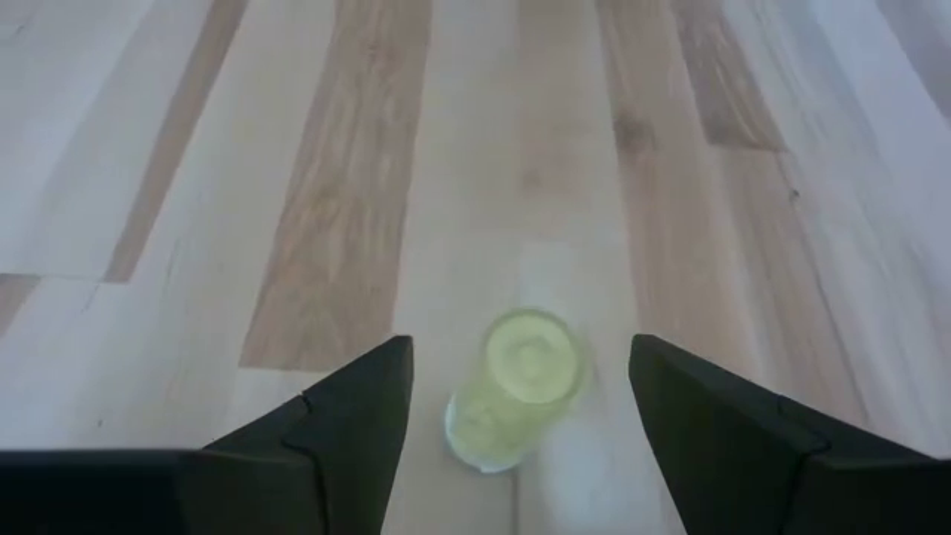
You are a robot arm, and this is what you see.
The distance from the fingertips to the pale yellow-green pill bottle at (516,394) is 1.4 centimeters.
